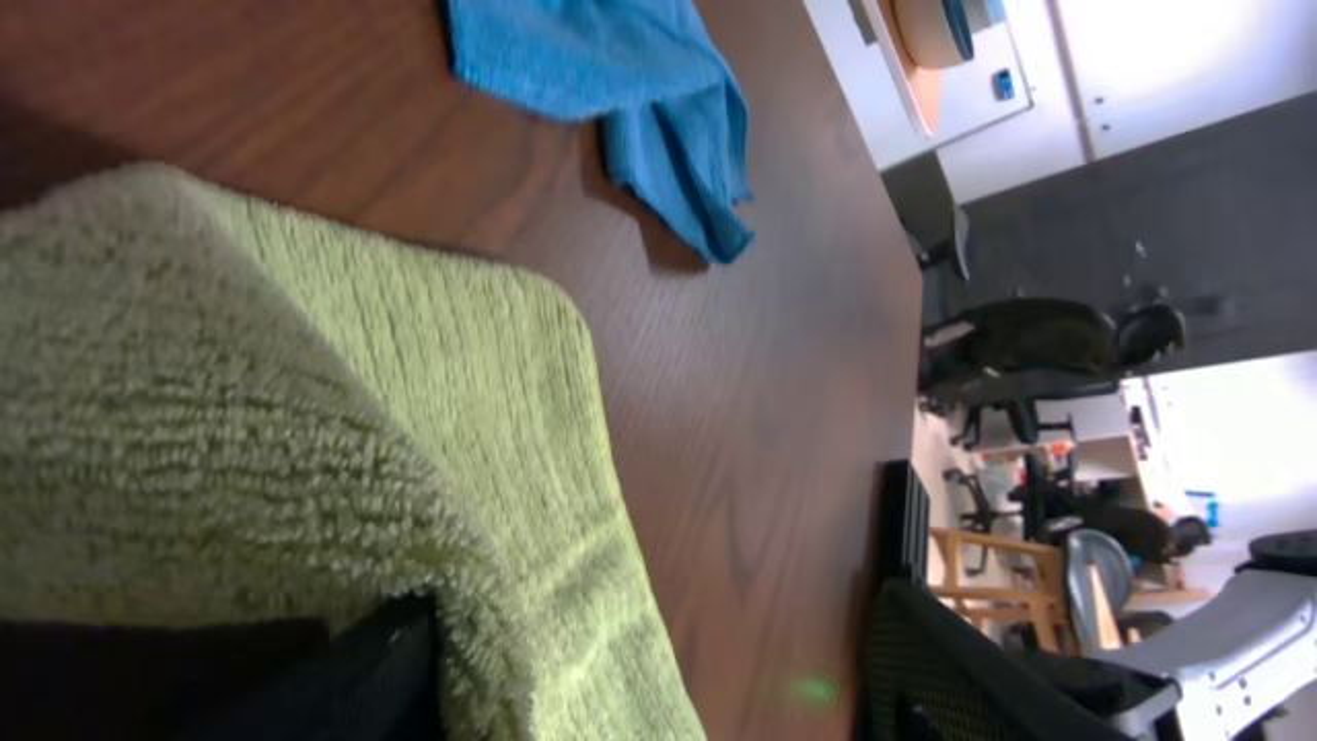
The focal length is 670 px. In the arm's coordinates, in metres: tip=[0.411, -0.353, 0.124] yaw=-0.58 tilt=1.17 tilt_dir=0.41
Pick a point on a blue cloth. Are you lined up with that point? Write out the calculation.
Blue cloth: pixel (614, 60)
Going straight down, the gripper lands at: (252, 630)
Gap right in the picture ≈ 0.089 m
Gap up in the picture ≈ 0.259 m
Picture right, in the arm's axes = (cos(yaw), sin(yaw)) = (cos(-0.58), sin(-0.58)) = (0.836, -0.548)
Picture up, in the arm's axes = (-sin(yaw), cos(yaw)) = (0.548, 0.836)
Move = gap right × picture right + gap up × picture up = 0.089 × (0.836, -0.548) + 0.259 × (0.548, 0.836) = (0.216, 0.168) m
Target = tip + move = (0.411, -0.353) + (0.216, 0.168) = (0.627, -0.185) m
Length of the move = √(0.216² + 0.168²) = 0.274 m
Lined up (within 0.02 m)? 0.274 ≥ 0.02, so no
